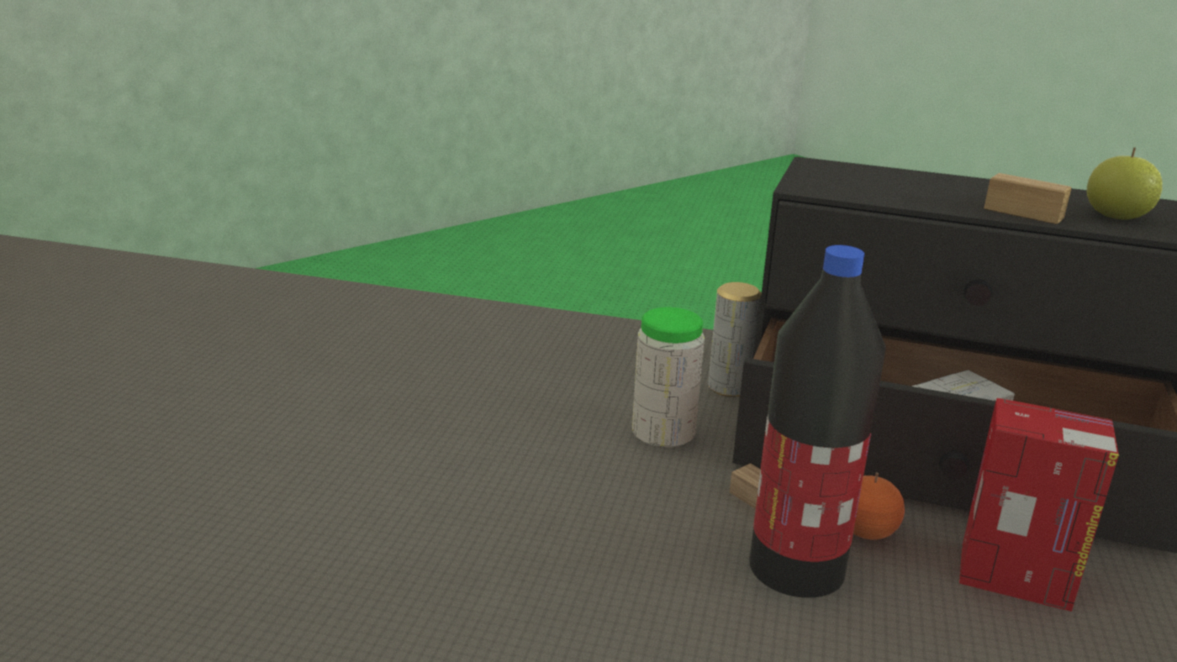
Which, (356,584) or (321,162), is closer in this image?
(356,584)

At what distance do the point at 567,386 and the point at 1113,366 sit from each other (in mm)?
666

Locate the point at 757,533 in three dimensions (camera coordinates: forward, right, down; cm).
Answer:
(90.1, 15.3, 18.3)

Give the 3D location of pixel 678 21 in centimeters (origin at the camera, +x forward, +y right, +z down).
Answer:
(400.8, 35.9, -124.1)

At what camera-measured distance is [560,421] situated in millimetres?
1160

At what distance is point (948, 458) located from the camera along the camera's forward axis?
3.167ft

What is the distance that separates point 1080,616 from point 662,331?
468 mm

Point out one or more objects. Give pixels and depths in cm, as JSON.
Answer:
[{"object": "box", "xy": [1037, 502], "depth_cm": 85.8}, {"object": "jar", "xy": [667, 376], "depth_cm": 107.0}]

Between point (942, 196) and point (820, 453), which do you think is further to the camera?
point (942, 196)

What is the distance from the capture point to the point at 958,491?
100.6 centimetres

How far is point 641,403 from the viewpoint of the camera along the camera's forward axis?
1101 mm

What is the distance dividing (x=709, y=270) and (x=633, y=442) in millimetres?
2241

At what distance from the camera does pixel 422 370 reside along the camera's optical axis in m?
1.263

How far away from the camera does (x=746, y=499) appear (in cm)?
102.0

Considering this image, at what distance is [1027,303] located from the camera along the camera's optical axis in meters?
1.044

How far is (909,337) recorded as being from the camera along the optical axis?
128.5 centimetres

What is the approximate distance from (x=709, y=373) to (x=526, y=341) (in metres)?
0.261

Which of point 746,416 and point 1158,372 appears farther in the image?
point 1158,372
